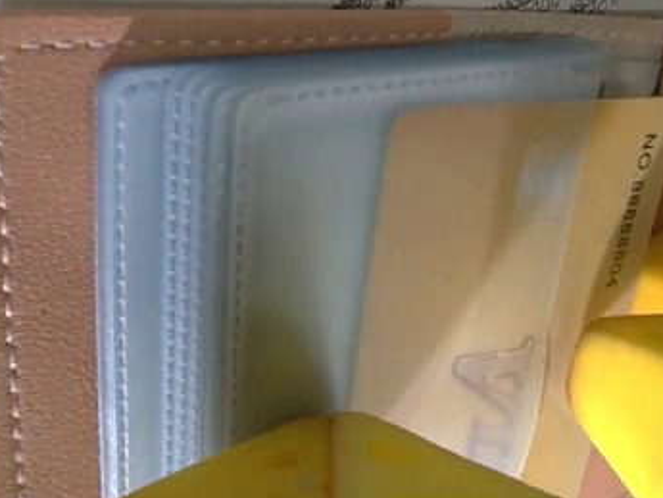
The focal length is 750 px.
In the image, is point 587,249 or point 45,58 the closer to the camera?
point 45,58

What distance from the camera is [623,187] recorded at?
0.365 ft

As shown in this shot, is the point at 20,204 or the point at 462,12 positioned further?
the point at 462,12

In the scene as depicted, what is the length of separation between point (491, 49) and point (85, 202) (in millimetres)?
53

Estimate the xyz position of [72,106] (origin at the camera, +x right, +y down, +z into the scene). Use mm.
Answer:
(-25, -14, 70)

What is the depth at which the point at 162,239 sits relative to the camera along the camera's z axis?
3.00 inches

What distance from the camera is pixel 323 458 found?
3.19 inches

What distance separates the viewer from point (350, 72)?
78 millimetres

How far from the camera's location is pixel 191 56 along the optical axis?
7.4cm

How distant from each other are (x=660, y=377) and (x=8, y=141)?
3.22 inches

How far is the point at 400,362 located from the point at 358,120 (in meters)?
0.034

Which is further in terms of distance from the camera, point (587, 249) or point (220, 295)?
point (587, 249)

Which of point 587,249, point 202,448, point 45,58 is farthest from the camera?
point 587,249

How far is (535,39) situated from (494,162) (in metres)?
0.021

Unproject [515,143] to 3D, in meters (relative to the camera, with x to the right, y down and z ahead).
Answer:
(0.023, -0.013, 0.094)

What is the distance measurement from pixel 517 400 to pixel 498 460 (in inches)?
0.44

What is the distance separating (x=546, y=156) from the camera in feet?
0.322

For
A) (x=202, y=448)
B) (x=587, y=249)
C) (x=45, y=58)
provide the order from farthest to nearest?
1. (x=587, y=249)
2. (x=202, y=448)
3. (x=45, y=58)

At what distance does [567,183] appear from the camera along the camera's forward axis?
103 millimetres

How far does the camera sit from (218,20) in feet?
0.248

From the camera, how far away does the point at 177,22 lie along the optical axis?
73mm

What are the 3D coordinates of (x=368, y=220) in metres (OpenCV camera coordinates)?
(0.004, -0.003, 0.085)
